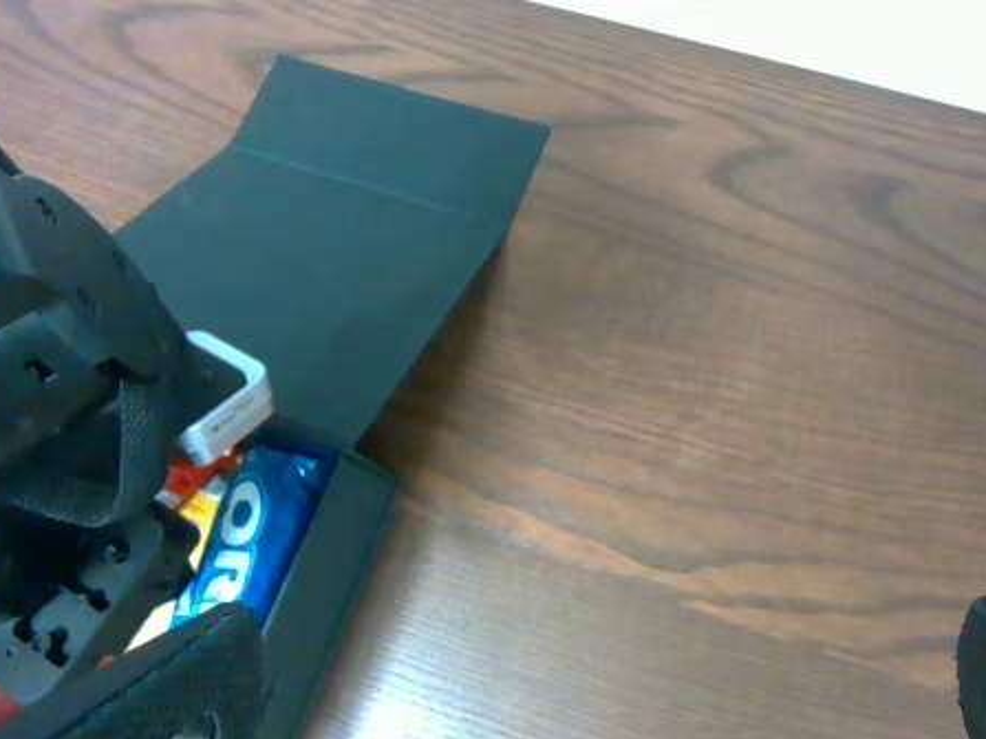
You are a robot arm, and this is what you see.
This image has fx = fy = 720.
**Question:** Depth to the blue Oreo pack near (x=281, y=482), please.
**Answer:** 333 millimeters

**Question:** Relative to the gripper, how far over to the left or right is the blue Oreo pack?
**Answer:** 150 millimeters to the left

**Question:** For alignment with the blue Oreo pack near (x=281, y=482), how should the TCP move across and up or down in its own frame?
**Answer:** 150 millimeters to the left, then 105 millimeters down

